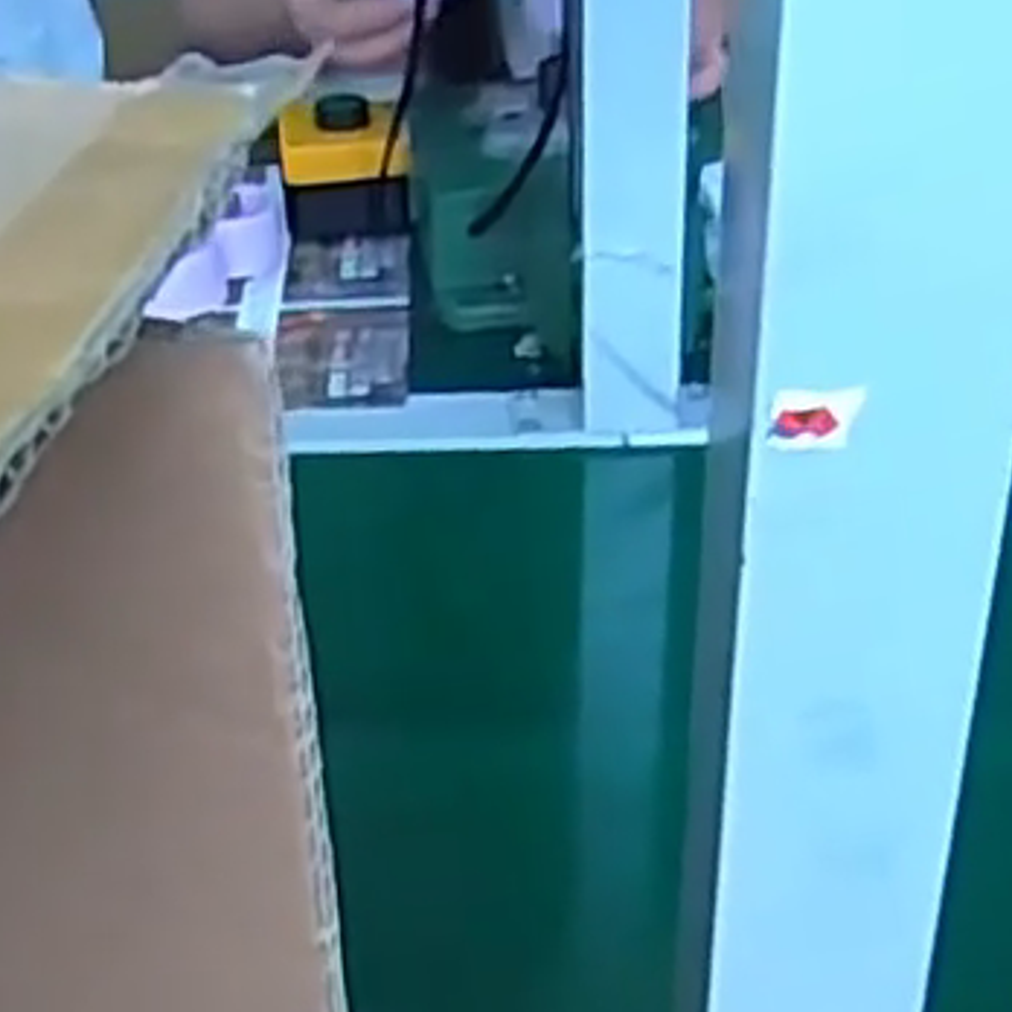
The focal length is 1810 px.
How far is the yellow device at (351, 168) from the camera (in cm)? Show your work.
Edges: (339, 94), (339, 241)
True size ~ 7.9 cm
Size in the image = 241 - 94 = 147 px
Distance from the camera = focal length * true size / size in the image = 1810 * 7.9 / 147 = 97.3 cm
